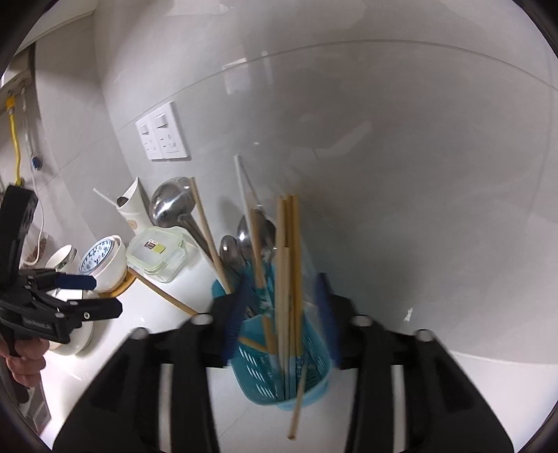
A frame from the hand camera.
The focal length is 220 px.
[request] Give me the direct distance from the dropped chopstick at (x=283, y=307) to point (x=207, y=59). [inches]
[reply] Roughly 10.2 in in a straight line.
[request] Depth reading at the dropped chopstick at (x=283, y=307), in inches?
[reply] 7.5 in, roughly.
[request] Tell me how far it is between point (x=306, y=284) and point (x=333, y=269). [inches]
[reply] ~2.7 in
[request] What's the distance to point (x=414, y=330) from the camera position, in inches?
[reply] The depth is 8.9 in.
